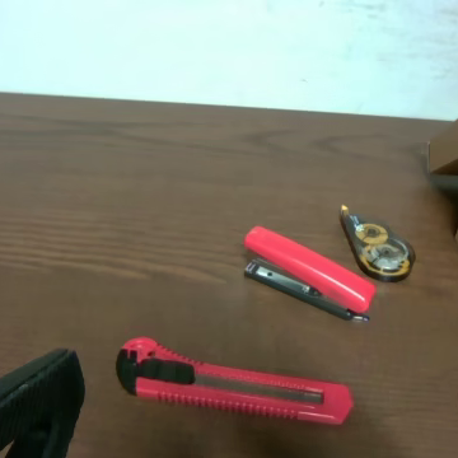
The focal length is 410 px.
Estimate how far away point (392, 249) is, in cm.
34.7
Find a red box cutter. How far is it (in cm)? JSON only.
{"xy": [160, 375], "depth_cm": 24.6}
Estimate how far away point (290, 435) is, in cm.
23.6
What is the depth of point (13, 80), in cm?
58.5
